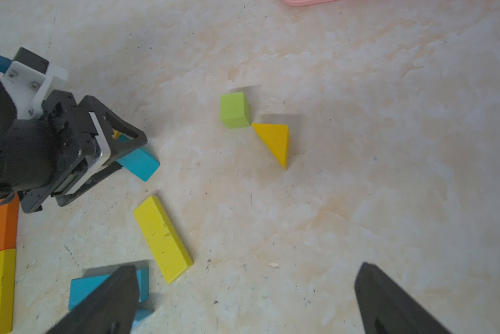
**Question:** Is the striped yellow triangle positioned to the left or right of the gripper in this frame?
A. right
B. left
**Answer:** A

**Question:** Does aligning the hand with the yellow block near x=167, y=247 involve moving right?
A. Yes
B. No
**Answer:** B

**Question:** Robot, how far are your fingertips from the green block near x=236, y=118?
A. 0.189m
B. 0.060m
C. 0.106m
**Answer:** A

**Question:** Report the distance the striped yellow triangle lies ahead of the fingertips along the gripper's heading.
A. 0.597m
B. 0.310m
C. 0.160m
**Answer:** C

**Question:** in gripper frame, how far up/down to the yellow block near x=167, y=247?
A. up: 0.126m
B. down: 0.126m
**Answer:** B

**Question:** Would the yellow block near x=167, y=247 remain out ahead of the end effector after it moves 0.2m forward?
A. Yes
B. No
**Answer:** B

